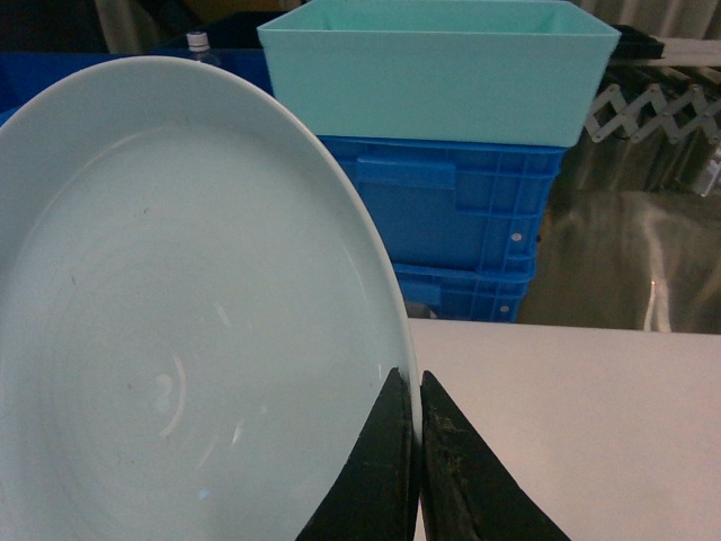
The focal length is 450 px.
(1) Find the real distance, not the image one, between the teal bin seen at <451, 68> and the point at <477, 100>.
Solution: 0.039 m
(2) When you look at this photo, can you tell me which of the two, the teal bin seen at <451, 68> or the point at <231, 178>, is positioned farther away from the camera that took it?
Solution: the teal bin seen at <451, 68>
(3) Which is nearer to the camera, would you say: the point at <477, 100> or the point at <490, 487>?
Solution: the point at <490, 487>
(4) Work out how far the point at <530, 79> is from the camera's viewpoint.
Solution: 0.406 m
